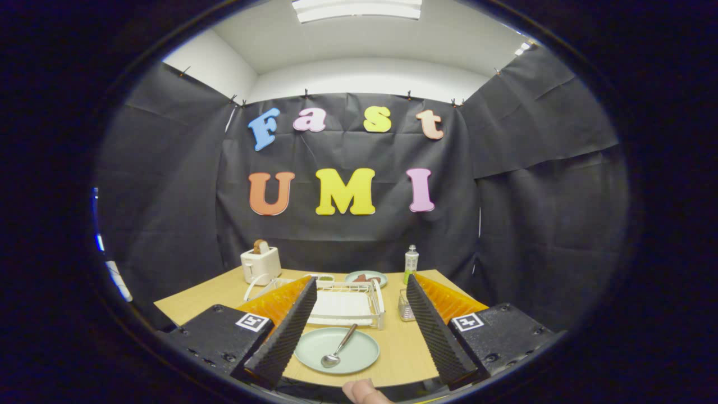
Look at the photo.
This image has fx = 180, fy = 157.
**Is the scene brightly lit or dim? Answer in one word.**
Bright

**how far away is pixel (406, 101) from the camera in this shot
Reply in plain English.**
Somewhere near 115.4 centimeters.

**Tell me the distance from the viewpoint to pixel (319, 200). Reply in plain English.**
Depth: 104.8 centimeters.

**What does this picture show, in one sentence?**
A fisheye view from a gripper shows a wooden table with dishes and kitchen items in front of black curtains decorated with colorful letters.

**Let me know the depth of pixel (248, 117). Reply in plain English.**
Its depth is about 104.7 centimeters.

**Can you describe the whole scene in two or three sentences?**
Two gripper jaws with orange and black parts reach over a light wooden table holding a plate with a spoon, a white rack, a white toaster and a bottle. Black fabric hangs around the table, with colorful letters spelling "Fast UMI" on the back. A fingertip is visible at the bottom edge of the view.

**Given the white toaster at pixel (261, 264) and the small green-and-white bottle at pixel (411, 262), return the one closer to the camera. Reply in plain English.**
The nearer one is the white toaster.

